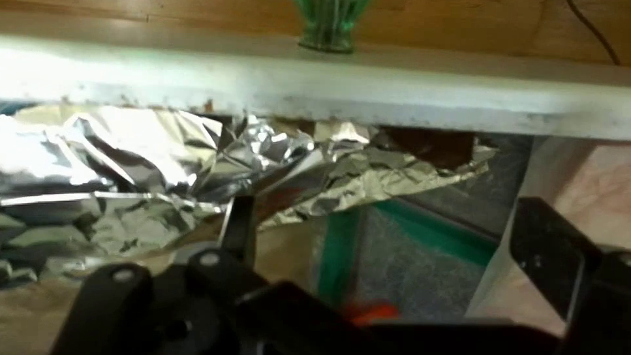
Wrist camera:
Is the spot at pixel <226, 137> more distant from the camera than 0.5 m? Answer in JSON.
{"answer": false}

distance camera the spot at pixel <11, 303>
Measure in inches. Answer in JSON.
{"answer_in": 9.8}

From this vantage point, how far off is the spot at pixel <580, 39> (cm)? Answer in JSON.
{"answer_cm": 100.5}

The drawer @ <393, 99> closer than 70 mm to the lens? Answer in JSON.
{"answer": false}

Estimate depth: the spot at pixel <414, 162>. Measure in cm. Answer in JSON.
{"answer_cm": 25.0}

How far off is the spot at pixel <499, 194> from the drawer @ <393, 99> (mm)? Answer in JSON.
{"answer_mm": 153}

